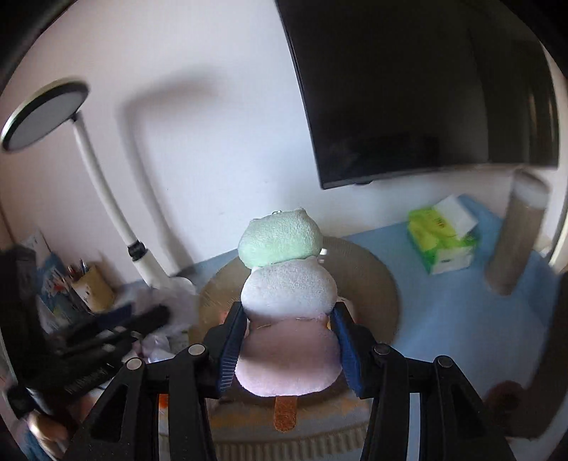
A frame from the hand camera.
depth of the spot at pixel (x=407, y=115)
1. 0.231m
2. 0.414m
1
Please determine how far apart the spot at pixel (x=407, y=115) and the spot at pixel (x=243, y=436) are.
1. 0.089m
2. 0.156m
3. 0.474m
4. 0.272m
3
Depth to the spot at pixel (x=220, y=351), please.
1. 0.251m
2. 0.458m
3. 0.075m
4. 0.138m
3
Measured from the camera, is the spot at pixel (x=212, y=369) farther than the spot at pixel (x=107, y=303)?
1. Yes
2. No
2
